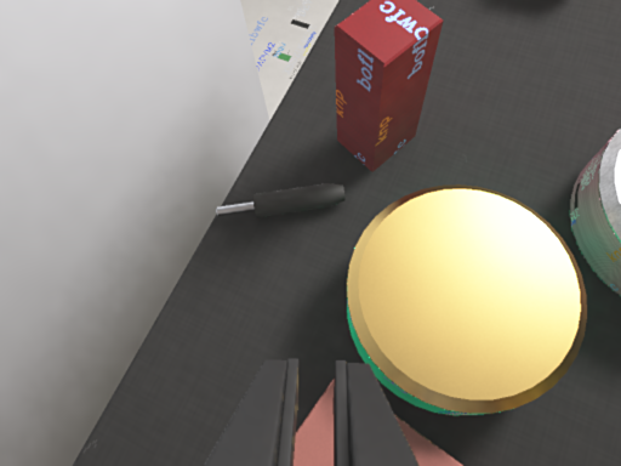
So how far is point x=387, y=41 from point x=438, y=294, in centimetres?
8.9 centimetres
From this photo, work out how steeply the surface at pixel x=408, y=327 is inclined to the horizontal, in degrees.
0°
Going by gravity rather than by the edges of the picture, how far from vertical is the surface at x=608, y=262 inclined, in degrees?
0°
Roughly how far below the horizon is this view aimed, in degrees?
68°
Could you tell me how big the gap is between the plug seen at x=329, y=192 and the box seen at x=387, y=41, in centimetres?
1.7 centimetres
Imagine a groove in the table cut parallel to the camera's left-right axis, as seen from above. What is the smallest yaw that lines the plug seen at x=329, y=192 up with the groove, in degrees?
7°
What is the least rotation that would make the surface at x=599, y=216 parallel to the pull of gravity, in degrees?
1°
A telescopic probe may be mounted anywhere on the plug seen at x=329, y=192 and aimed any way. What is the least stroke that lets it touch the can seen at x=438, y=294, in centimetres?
2.2 centimetres
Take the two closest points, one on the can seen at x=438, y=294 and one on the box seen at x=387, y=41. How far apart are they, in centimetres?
2.9 centimetres
